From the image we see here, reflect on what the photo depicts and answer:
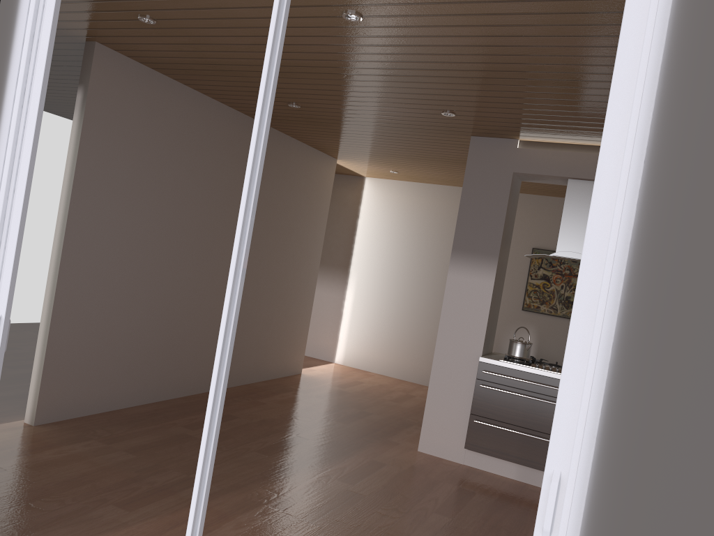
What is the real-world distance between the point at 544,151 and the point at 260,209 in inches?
114

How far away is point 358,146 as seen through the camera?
654cm

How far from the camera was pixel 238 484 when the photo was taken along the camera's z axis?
389cm

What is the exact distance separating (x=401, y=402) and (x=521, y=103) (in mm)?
3997

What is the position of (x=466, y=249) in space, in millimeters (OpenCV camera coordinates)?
(913, -155, 5176)

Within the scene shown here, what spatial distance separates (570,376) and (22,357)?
6.03 meters

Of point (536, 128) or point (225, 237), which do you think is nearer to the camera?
point (536, 128)

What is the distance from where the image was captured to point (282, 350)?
720 cm

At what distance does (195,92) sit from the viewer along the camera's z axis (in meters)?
5.23

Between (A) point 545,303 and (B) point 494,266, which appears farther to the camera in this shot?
(A) point 545,303

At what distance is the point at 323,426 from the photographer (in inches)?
217

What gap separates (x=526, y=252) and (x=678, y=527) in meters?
6.64

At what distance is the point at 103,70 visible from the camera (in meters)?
4.36

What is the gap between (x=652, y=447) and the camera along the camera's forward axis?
56.8 inches

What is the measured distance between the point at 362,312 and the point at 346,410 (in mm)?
2653

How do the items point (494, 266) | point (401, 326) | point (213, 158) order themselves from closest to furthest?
point (494, 266) → point (213, 158) → point (401, 326)

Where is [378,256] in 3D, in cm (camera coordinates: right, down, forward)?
(30, -16, 869)

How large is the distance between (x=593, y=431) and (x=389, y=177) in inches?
283

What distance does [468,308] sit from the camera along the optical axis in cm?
514

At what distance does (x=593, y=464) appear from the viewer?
1493mm

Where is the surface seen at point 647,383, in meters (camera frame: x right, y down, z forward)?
(0.68, 0.27, 1.45)

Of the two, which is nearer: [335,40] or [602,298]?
[602,298]

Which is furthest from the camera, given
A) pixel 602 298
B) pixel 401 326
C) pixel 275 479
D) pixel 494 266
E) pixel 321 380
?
pixel 401 326
